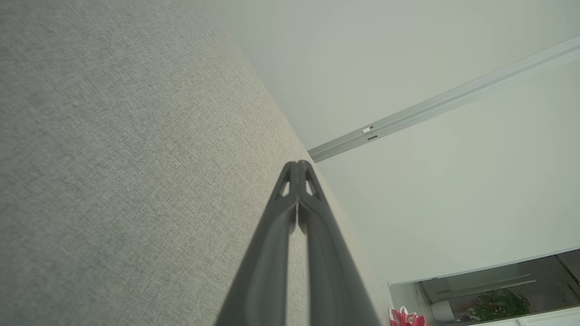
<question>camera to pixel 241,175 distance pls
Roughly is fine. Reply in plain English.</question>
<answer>It's roughly 24 centimetres from the lens.</answer>
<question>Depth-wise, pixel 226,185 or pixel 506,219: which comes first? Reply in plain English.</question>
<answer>Pixel 226,185 is closer to the camera.</answer>
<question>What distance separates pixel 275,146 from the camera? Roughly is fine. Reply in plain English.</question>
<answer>About 34 centimetres from the camera.</answer>
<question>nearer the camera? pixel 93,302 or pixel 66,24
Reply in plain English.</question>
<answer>Pretty sure it's pixel 93,302.</answer>
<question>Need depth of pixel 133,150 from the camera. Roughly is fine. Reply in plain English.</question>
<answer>It's about 15 centimetres away.</answer>
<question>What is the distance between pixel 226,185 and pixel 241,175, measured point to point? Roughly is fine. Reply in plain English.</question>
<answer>I'd say 3 centimetres.</answer>
